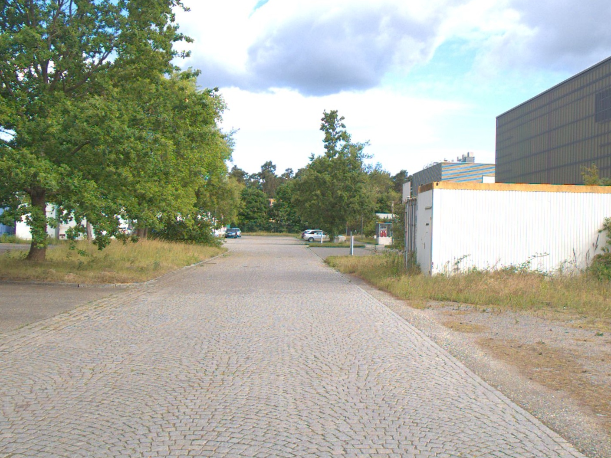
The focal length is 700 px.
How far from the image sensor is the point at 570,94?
41843mm

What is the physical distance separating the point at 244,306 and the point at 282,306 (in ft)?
2.53

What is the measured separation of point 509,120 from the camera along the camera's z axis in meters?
53.3

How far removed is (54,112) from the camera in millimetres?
18041

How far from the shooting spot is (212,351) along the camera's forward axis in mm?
8865

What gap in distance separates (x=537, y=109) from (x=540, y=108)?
27 centimetres

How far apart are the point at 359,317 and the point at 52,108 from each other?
11147 millimetres

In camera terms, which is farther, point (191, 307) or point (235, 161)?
point (235, 161)

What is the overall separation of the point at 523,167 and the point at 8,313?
43.2 m

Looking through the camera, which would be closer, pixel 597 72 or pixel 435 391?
pixel 435 391

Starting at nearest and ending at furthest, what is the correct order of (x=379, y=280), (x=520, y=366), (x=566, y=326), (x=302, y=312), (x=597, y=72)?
(x=520, y=366) → (x=566, y=326) → (x=302, y=312) → (x=379, y=280) → (x=597, y=72)

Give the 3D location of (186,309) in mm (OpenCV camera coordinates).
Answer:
(-2328, 1508, 13753)

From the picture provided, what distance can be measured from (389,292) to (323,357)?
31.1ft

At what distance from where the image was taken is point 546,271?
19.3 meters

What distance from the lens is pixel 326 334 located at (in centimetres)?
1033

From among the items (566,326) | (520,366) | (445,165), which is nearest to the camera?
(520,366)

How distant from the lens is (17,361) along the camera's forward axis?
8202 millimetres

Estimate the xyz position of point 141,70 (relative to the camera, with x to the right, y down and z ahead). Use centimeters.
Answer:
(-537, -494, 2292)

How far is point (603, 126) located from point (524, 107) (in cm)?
1285

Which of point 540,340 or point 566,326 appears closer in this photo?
point 540,340

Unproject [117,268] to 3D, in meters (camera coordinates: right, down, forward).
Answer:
(-5.71, 1.13, 21.28)

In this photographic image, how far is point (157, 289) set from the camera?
18986mm

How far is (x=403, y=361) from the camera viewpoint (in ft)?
27.6
